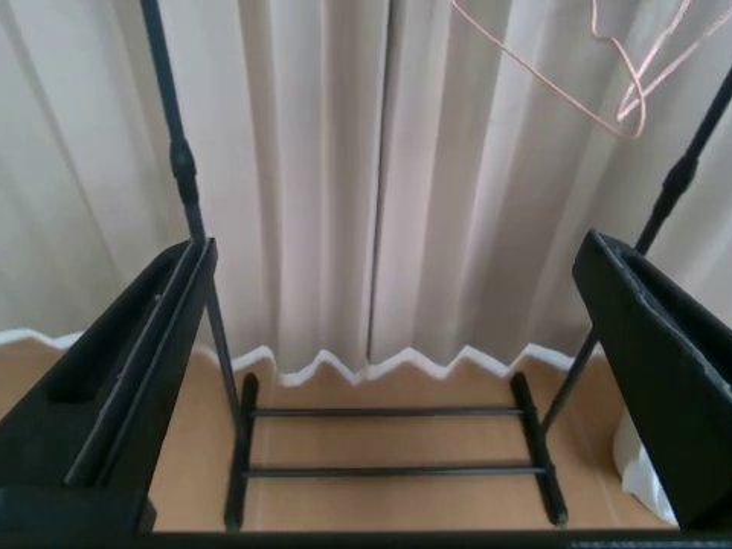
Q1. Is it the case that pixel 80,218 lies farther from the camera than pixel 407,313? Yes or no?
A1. no

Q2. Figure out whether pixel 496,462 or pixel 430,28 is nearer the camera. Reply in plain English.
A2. Pixel 430,28 is in front.

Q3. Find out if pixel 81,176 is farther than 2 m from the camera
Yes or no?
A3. no

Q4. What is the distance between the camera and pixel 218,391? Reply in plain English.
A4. Close to 1.37 m.

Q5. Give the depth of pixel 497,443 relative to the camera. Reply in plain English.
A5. The camera is 1.30 m from pixel 497,443.

